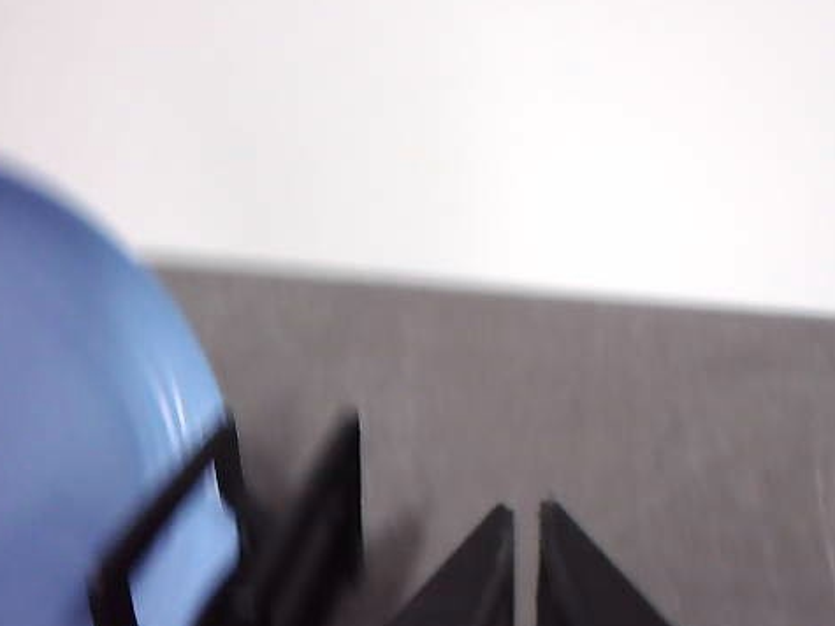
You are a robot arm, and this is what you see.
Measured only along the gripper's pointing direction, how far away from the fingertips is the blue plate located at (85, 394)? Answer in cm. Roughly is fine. Close to 20 centimeters.
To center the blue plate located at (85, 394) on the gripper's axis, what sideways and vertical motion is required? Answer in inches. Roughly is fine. It's 7 inches to the left and 3 inches down in the gripper's frame.
